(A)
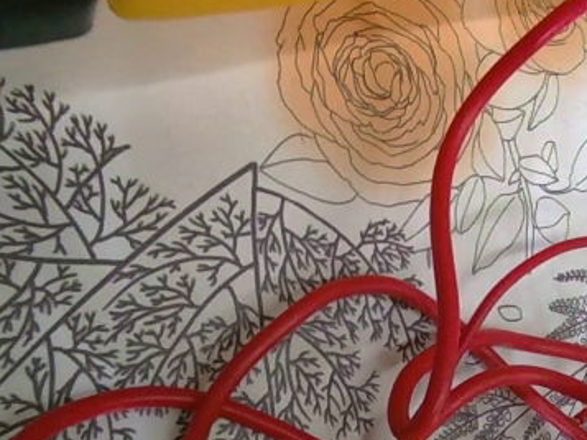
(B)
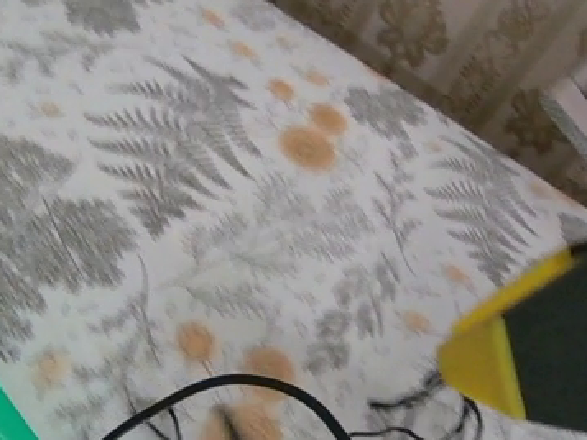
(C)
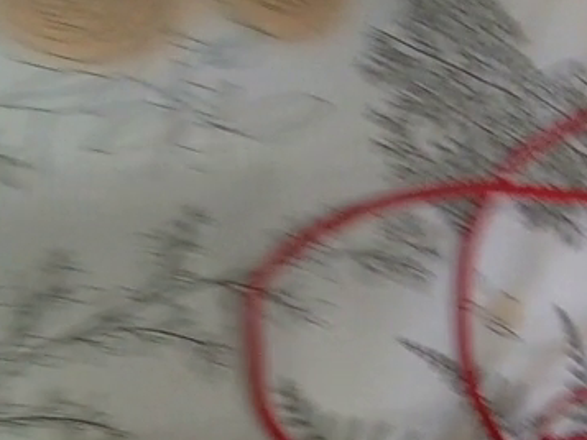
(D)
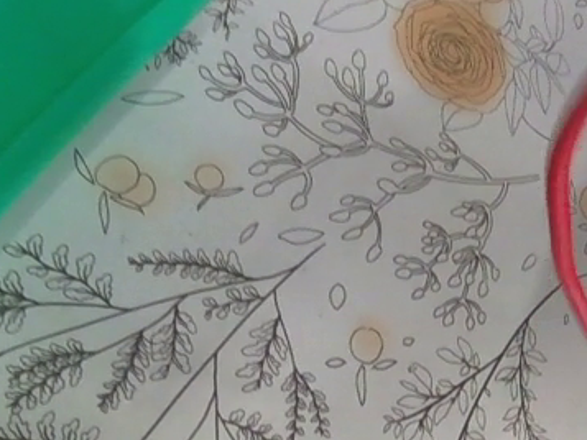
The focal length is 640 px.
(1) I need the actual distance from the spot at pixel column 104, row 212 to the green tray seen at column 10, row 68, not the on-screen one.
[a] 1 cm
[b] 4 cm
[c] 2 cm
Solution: [b] 4 cm
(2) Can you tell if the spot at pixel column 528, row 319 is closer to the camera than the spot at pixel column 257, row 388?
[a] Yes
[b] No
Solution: [b] No
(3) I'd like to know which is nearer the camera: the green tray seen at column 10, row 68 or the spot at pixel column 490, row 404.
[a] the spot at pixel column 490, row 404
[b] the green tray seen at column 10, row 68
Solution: [b] the green tray seen at column 10, row 68
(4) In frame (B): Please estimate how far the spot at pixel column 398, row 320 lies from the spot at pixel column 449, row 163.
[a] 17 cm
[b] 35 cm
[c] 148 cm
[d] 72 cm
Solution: [a] 17 cm
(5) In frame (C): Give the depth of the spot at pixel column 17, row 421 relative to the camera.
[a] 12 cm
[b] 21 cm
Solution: [a] 12 cm
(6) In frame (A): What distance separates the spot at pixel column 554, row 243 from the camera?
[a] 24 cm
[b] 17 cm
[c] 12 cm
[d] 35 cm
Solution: [c] 12 cm
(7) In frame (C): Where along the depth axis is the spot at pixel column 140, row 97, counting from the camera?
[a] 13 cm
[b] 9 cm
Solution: [a] 13 cm
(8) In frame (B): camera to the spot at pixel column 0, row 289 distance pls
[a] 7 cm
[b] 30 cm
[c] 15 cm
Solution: [b] 30 cm
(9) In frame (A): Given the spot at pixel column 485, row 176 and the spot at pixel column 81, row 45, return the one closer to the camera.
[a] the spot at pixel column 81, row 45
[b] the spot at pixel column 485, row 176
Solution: [a] the spot at pixel column 81, row 45
